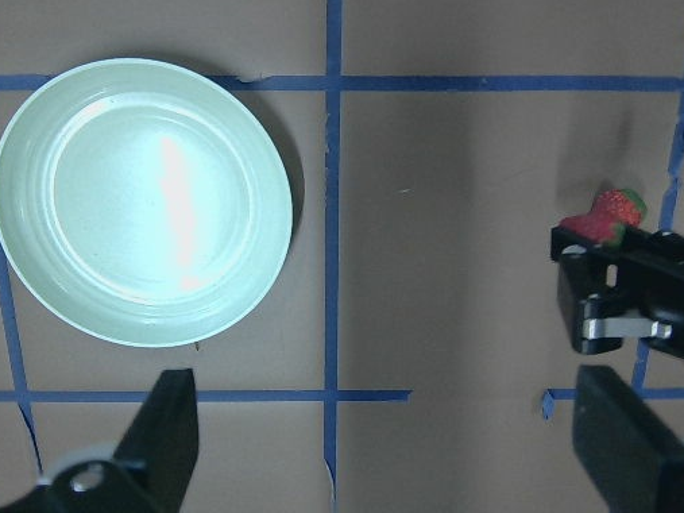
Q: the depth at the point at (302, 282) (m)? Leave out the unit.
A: 0.463
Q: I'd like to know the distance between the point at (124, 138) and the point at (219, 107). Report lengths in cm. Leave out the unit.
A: 7.0
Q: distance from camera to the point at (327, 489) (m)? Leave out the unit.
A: 0.527
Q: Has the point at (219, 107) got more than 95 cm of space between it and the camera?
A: No
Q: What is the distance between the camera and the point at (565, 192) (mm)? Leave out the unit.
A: 443
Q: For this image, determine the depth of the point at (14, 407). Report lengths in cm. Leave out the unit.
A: 49.6
